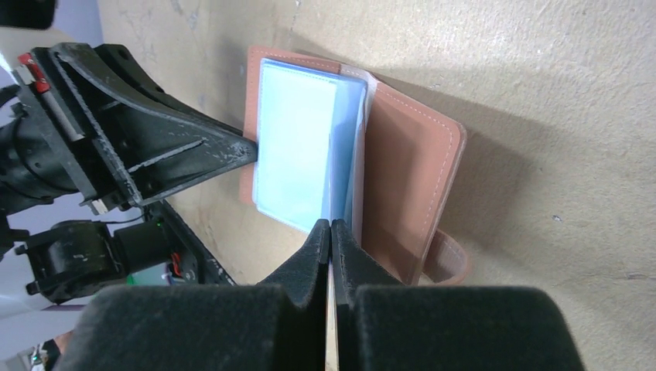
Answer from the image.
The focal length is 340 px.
Do you think point <203, 260> or the card holder @ <410, 170> is closer to the camera? the card holder @ <410, 170>
Depth-wise, point <639, 167> or point <264, 177>: which comes first? point <639, 167>
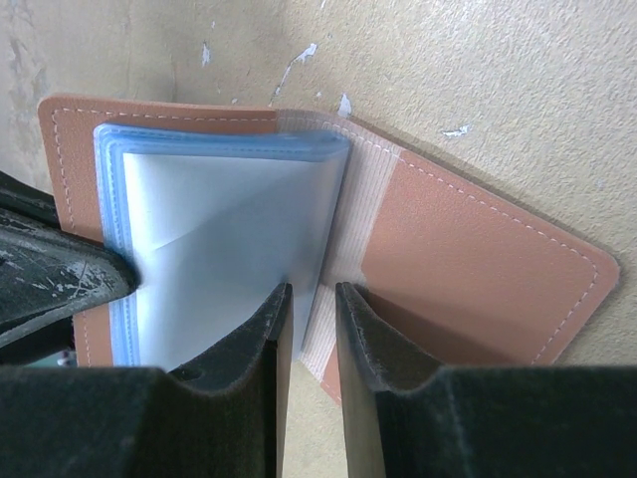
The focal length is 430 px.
Do you think the reddish-brown card holder @ <476, 249> or point <292, 411> is closer to the camera? the reddish-brown card holder @ <476, 249>
Depth-wise, point <286, 264> or point <634, 112>: which comes first? point <634, 112>
